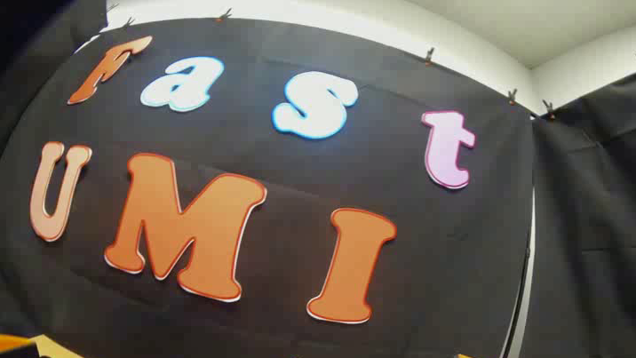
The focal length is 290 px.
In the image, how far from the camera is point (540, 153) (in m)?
0.794

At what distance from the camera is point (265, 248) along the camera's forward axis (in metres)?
0.585

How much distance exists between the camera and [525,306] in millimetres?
600

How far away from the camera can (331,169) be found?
0.650 m

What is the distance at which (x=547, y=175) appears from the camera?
0.734 meters

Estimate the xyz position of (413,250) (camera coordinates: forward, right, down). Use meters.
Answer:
(0.645, 0.233, 0.194)

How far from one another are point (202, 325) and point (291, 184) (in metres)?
0.421

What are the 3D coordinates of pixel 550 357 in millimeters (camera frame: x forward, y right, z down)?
(428, 633, 526)

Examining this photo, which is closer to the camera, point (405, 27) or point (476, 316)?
point (476, 316)

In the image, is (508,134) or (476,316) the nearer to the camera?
(476,316)

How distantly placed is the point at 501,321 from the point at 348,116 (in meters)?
0.813

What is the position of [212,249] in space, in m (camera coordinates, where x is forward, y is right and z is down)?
(0.561, -0.230, 0.156)

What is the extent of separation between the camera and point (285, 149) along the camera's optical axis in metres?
0.643

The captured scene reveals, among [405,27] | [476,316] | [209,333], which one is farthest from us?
[405,27]

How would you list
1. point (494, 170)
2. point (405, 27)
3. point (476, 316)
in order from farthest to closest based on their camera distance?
point (405, 27) → point (494, 170) → point (476, 316)

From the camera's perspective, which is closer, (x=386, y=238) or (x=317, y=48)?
(x=386, y=238)

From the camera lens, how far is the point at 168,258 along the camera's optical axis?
0.540 metres

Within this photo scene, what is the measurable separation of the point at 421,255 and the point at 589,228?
526 mm

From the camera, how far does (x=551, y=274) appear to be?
574 millimetres

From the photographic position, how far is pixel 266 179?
616 millimetres

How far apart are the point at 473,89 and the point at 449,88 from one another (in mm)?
124

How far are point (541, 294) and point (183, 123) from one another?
1.104 metres

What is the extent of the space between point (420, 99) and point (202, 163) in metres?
0.616
